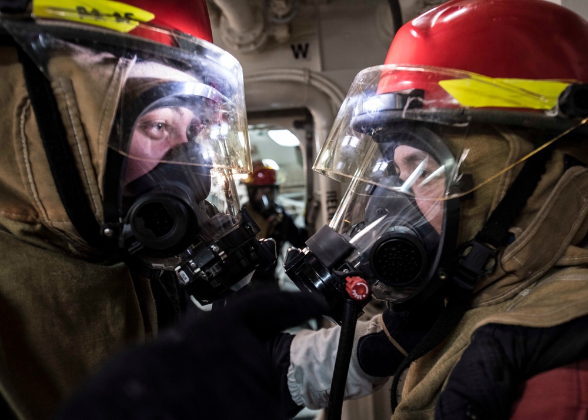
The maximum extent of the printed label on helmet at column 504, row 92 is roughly 11.1 cm.
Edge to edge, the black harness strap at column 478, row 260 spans 3.4 cm.
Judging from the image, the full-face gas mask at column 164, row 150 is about 28.9 cm long.
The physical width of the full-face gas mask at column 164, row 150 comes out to 15.3 cm.
